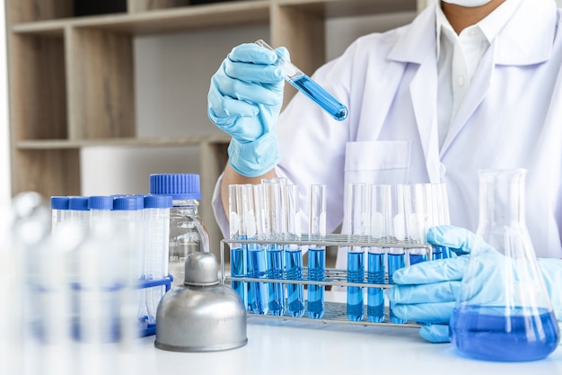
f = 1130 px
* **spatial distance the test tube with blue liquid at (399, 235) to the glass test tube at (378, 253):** 3 centimeters.
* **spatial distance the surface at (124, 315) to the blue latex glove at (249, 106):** 47 centimeters.
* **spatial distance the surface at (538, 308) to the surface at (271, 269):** 31 centimeters.
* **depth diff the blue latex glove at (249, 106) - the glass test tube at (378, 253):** 22 centimeters.
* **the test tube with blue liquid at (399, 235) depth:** 121 centimeters.
